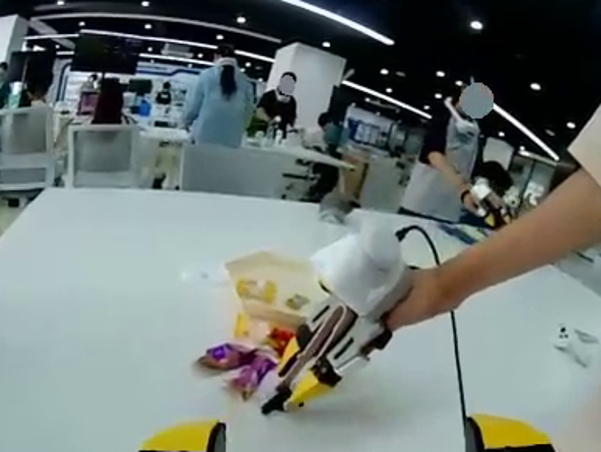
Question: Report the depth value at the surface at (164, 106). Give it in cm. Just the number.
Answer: 547.5

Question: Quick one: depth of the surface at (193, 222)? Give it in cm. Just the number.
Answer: 83.2

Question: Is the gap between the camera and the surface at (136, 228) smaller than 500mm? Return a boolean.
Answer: False

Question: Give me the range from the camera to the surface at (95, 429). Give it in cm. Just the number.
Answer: 23.7

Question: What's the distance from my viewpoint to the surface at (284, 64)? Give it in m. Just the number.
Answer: 5.390

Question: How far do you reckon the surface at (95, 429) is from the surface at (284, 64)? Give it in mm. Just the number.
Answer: 5994

